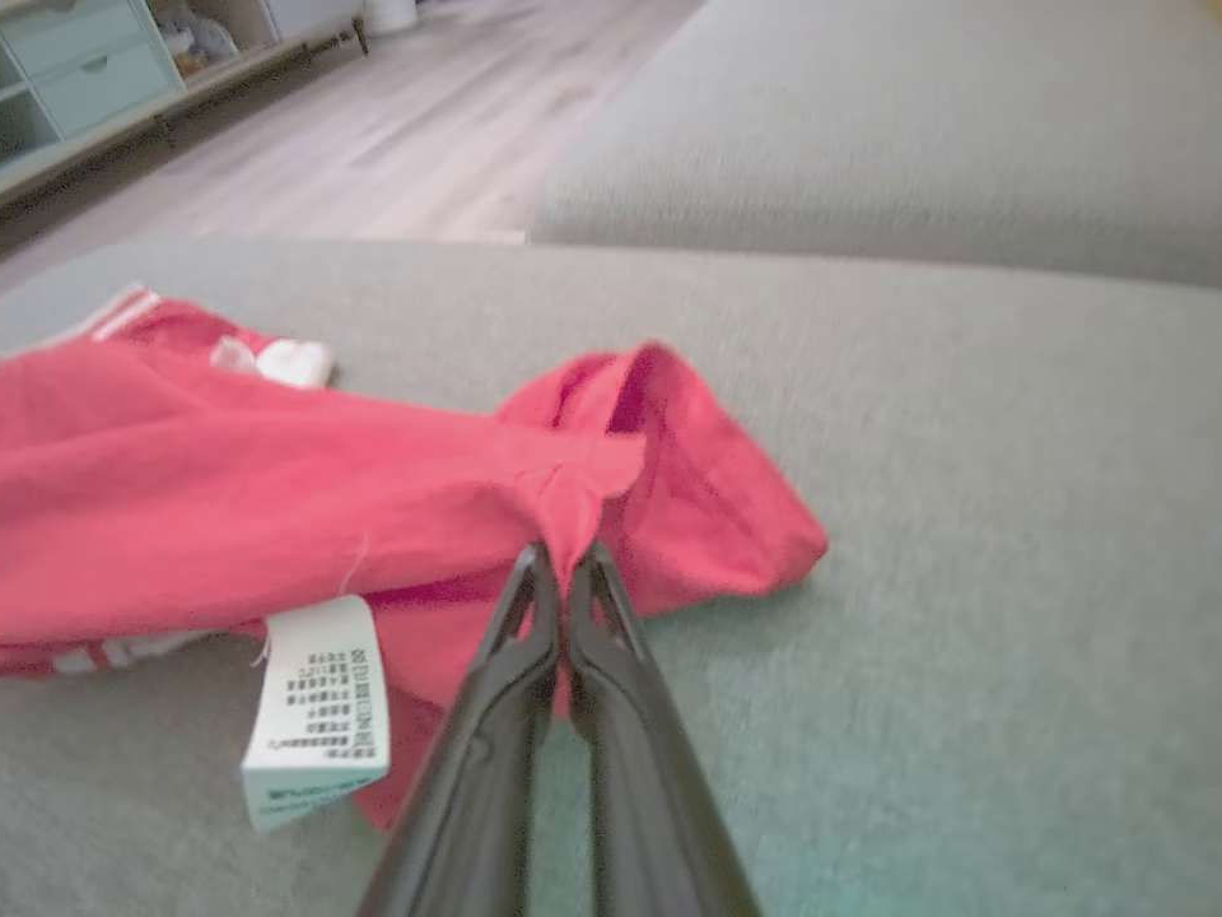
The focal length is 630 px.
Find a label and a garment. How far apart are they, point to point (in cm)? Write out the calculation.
Label: at (320, 740), depth ≈ 11.4 cm
Garment: at (65, 504), depth ≈ 17.2 cm
Offset in the image plane ≈ 10.3 cm
Depth offset = 17.2 − 11.4 = 5.8 cm
Straight-line distance = √(offset in the image plane² + depth offset²) = √(10.3² + 5.8²) = 11.8 cm
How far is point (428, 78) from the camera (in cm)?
211.8
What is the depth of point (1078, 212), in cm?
34.9
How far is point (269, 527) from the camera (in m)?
0.145
